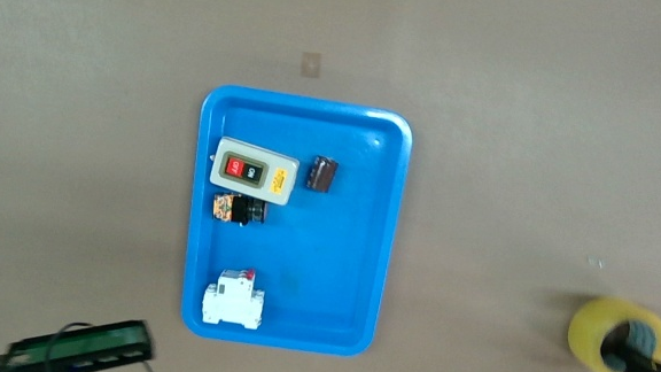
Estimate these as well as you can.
If I'm looking through this camera, how far away is the blue tray located at (319, 250)? A rough figure will do.
around 24 in
How wide is the blue tray located at (319, 250), so I know how far to open the claw? A rough figure will do.
around 10 in
Estimate depth: the tape located at (600, 314). A rough figure will do.
around 24 in
